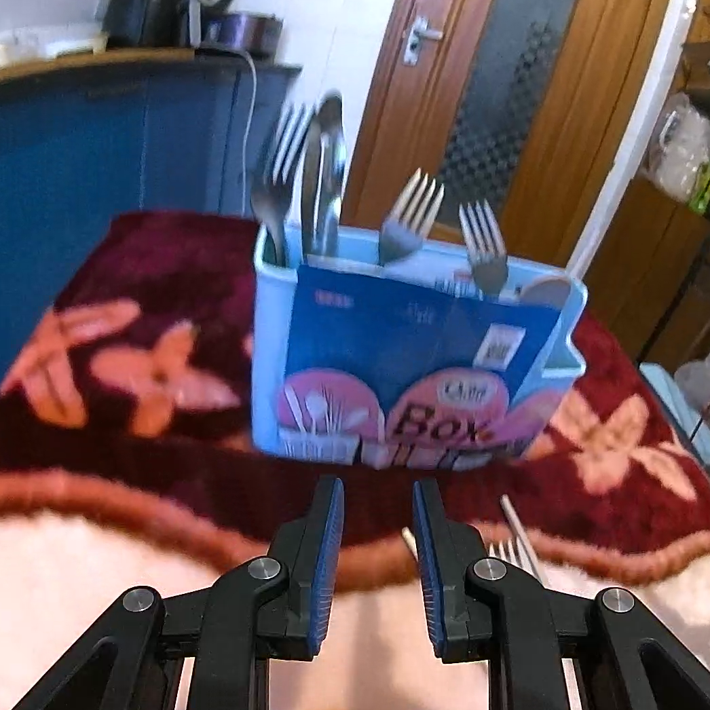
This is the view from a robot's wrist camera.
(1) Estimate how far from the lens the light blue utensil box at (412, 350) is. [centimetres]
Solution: Approximately 18.4cm.
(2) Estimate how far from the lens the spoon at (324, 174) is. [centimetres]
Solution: Approximately 18.5cm.
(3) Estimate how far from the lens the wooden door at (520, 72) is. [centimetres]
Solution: Approximately 104.5cm.
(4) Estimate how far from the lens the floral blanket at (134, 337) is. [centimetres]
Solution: Approximately 26.1cm.
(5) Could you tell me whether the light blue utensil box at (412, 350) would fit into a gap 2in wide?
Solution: no
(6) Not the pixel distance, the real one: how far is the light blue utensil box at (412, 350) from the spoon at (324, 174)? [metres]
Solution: About 0.096m, straight-line.
